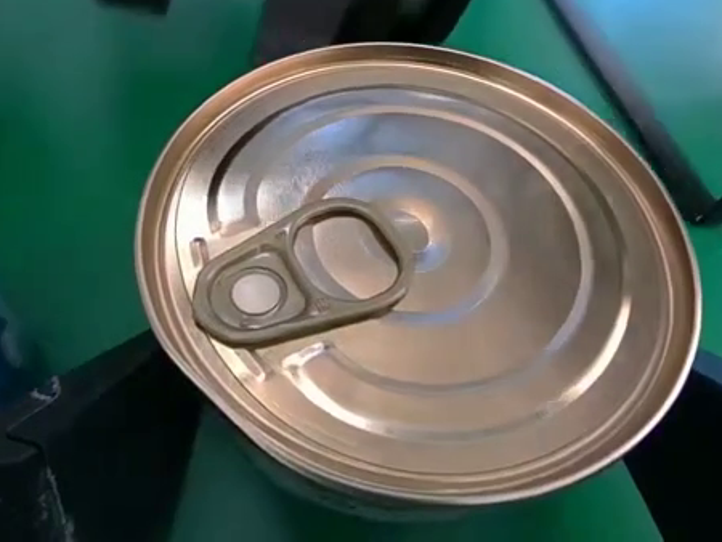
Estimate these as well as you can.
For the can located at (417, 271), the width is 8.7 cm.
